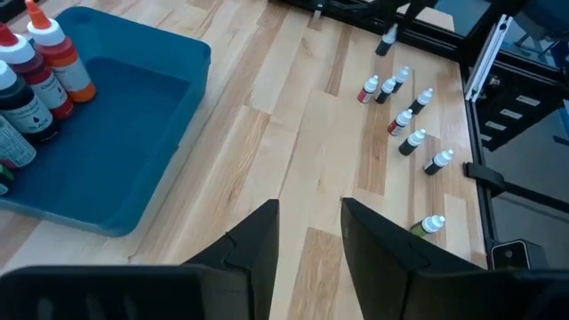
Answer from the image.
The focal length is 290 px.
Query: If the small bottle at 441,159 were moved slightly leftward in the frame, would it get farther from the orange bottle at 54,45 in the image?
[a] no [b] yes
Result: a
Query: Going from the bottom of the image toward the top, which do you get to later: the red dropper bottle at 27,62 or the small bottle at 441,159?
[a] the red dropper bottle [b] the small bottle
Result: a
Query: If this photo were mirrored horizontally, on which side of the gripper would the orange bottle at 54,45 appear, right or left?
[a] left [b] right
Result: b
